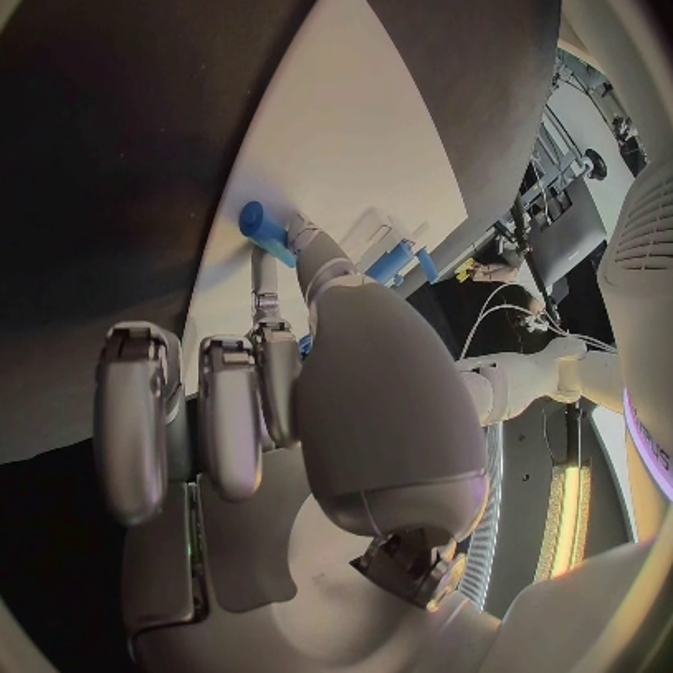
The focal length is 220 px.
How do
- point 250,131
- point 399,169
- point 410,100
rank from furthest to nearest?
point 399,169, point 410,100, point 250,131

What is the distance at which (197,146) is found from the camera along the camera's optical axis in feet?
0.182

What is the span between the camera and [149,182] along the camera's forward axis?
0.172 feet

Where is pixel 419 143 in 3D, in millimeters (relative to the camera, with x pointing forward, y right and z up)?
(114, 55, 95)

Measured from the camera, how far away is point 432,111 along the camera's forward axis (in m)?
0.096

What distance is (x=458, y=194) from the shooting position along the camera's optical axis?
0.717 ft

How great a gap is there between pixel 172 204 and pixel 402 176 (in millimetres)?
141

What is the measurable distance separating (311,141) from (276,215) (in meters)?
0.037

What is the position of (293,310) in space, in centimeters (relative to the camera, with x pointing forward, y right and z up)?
(23.5, -4.6, 2.3)

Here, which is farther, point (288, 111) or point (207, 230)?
point (207, 230)

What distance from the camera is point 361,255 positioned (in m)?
0.184

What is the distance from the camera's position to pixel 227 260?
110 mm

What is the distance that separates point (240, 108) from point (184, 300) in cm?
10.2

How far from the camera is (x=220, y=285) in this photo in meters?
0.125

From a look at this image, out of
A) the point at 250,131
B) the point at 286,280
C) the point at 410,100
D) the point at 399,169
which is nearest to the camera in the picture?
the point at 250,131

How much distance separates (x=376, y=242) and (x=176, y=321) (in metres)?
0.162

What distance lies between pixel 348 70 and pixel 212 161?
5.8 centimetres

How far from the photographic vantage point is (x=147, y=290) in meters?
0.091

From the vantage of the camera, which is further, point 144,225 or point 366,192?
point 366,192

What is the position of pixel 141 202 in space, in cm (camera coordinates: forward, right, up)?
(5.5, -7.2, 4.0)

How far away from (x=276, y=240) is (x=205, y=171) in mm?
45

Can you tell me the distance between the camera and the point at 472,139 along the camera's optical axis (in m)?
0.141

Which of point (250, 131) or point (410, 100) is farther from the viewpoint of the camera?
point (410, 100)
